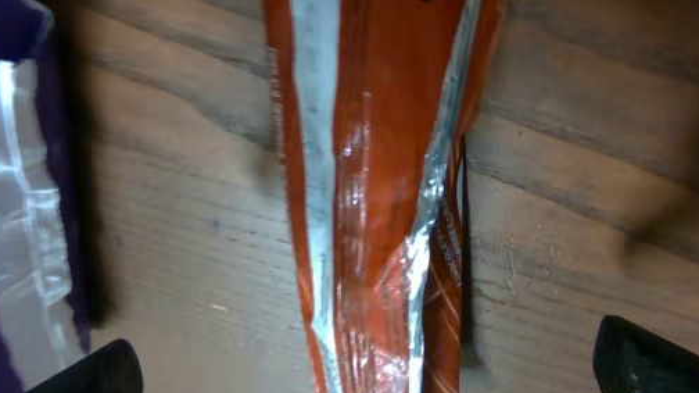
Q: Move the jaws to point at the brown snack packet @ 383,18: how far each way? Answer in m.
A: 0.004 metres right, 0.068 metres up.
